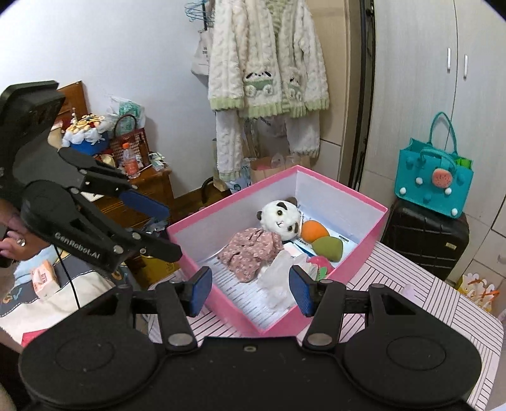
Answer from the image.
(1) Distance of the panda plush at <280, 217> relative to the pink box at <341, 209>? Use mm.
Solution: 122 millimetres.
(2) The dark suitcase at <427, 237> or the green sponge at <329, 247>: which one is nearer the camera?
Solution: The green sponge.
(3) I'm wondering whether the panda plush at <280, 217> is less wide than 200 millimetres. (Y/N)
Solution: Y.
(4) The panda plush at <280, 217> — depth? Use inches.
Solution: 15.9 inches.
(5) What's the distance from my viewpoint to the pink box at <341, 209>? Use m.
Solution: 0.418 metres.
